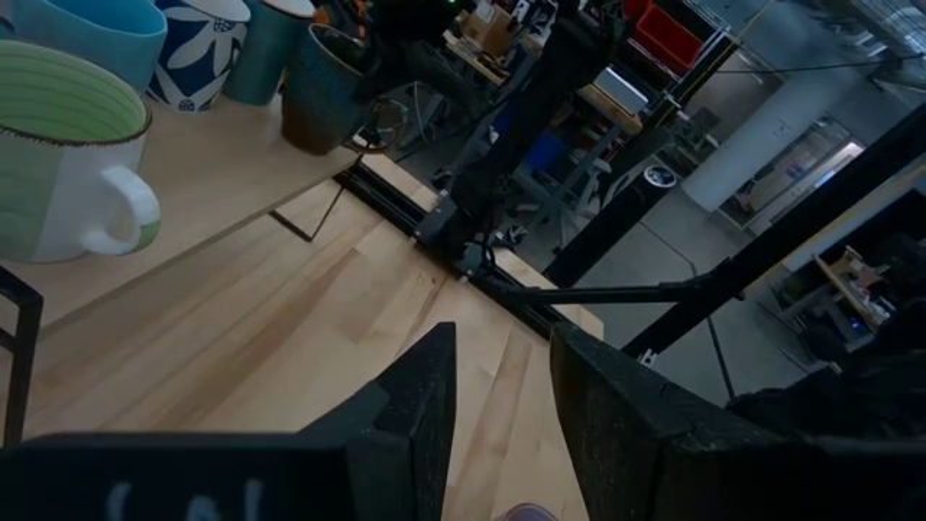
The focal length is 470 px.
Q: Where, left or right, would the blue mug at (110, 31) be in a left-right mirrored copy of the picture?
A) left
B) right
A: B) right
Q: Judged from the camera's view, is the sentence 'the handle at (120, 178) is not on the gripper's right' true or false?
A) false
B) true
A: B) true
